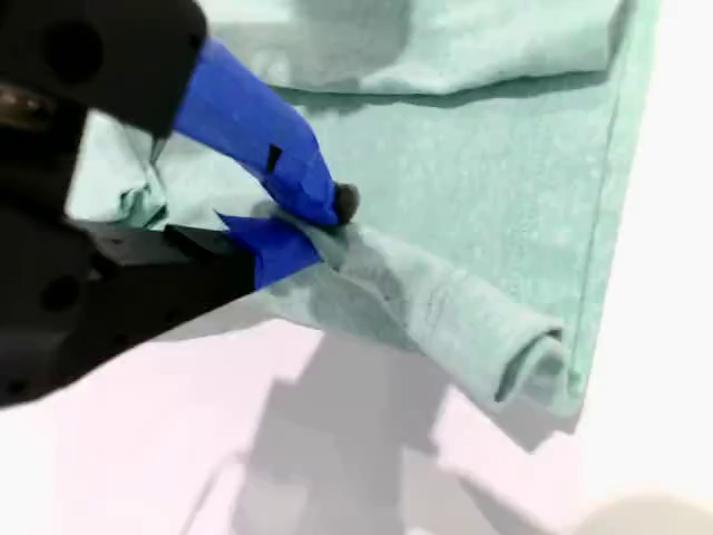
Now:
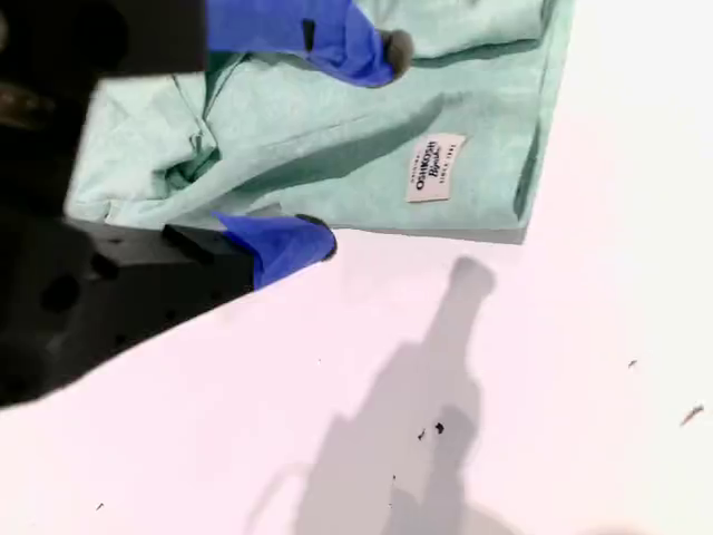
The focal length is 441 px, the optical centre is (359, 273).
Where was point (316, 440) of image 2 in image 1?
out of view
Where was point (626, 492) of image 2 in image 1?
out of view
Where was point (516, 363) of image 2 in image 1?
out of view
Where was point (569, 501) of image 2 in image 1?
out of view
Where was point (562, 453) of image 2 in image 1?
out of view
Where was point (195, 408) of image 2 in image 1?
out of view
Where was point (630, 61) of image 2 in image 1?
out of view
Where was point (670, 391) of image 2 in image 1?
out of view
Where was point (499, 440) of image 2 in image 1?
out of view
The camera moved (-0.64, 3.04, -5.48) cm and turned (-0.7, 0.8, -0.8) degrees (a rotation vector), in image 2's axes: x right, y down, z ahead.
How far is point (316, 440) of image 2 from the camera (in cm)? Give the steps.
In image 1: out of view, so can't triangulate
Depth: about 17.0 cm
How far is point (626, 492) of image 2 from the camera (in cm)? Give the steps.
In image 1: out of view, so can't triangulate
Depth: about 11.5 cm
